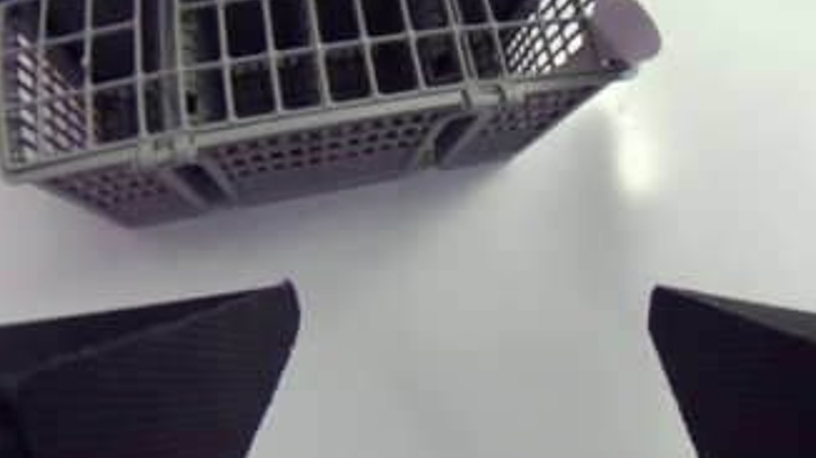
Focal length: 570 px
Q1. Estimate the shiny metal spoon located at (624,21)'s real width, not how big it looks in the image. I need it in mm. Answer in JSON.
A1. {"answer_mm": 26}

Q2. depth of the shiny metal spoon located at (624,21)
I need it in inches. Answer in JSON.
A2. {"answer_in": 6.8}

